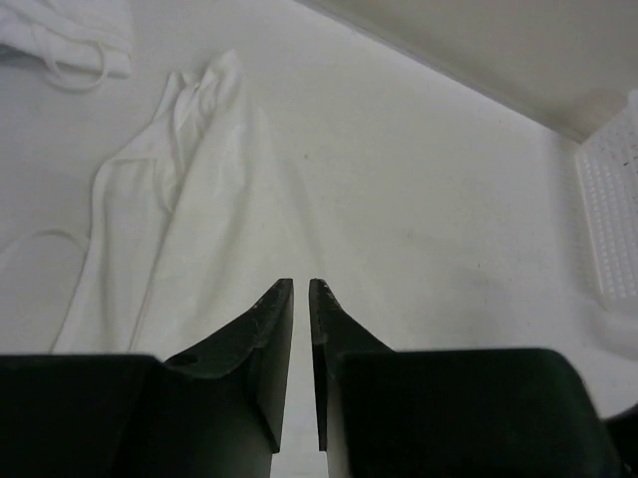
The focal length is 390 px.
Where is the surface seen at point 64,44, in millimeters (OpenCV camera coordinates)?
(-182, -148, 283)

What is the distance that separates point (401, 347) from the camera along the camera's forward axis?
36.3 centimetres

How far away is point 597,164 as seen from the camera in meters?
0.579

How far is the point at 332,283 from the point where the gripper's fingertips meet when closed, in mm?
202

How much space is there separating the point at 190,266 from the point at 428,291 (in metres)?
0.237

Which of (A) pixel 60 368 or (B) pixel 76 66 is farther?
(B) pixel 76 66

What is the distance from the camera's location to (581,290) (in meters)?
0.523

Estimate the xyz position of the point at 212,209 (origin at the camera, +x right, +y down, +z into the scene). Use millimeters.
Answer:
(-81, -29, 319)

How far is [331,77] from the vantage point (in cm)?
42.7

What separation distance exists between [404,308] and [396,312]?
0.036 ft

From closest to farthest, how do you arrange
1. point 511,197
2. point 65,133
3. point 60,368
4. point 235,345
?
1. point 60,368
2. point 235,345
3. point 65,133
4. point 511,197

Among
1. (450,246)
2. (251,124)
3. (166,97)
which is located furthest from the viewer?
(450,246)

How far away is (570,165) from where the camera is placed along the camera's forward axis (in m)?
0.612

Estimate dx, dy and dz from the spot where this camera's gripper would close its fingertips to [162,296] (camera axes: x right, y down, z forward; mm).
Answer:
(-103, 21, 133)

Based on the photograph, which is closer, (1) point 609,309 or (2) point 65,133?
(2) point 65,133

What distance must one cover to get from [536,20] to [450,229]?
0.947 feet

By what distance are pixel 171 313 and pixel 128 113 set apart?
0.542 ft

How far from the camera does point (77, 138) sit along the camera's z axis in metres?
0.287

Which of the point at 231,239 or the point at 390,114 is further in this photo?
the point at 390,114

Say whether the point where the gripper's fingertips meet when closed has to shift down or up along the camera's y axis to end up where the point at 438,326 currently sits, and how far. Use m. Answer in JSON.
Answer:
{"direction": "down", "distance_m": 0.065}

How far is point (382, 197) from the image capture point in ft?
1.339

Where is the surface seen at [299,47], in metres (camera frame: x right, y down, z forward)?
(-0.013, -0.214, 0.419)

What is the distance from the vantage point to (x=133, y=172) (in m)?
0.299

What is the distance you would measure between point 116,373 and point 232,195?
30.7cm

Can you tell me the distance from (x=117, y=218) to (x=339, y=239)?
0.189 m

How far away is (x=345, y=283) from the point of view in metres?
0.356

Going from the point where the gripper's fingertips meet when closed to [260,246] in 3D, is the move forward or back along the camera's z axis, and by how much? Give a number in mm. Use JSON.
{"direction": "forward", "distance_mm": 179}
